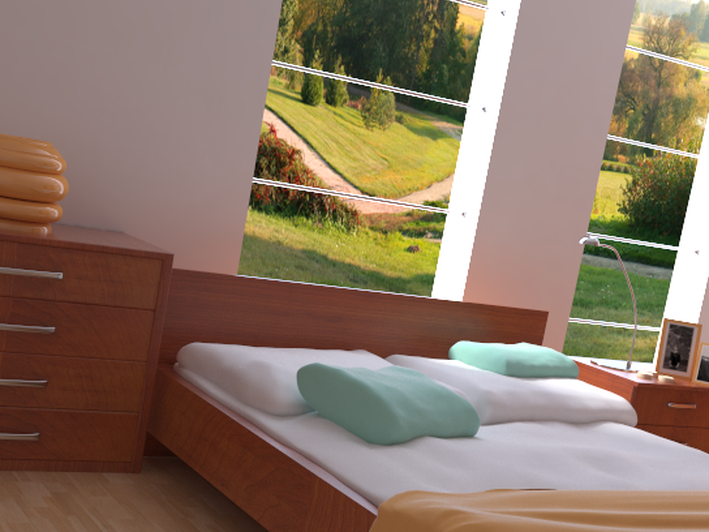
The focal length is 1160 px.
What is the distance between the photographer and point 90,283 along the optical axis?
3.01 meters

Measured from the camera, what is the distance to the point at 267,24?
3.59 metres

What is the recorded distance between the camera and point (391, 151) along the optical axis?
623cm

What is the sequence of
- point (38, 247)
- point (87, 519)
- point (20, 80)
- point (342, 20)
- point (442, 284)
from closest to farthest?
point (87, 519)
point (38, 247)
point (20, 80)
point (442, 284)
point (342, 20)

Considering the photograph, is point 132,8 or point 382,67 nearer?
point 132,8

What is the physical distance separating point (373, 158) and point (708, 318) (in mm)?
2110

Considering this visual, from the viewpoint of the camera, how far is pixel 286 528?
99.4 inches

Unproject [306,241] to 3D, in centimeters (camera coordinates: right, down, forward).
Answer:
(-25, -13, 613)

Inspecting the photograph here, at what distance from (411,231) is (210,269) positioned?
2814mm

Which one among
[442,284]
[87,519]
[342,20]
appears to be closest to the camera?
[87,519]

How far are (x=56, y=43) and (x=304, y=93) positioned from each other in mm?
2790

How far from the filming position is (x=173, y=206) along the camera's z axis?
3.53 meters

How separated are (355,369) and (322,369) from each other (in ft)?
0.36

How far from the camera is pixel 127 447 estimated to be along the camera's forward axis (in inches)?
124

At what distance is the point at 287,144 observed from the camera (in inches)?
236

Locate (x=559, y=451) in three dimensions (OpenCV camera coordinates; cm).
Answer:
(52, 47, 291)

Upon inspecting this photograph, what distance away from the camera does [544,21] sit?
4.11 m

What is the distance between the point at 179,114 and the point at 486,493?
1658 millimetres

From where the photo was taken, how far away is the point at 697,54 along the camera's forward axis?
6560 mm

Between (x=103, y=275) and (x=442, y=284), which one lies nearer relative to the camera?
(x=103, y=275)

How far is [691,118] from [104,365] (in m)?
4.49

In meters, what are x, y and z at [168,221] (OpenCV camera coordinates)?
(-0.57, -0.14, 3.53)
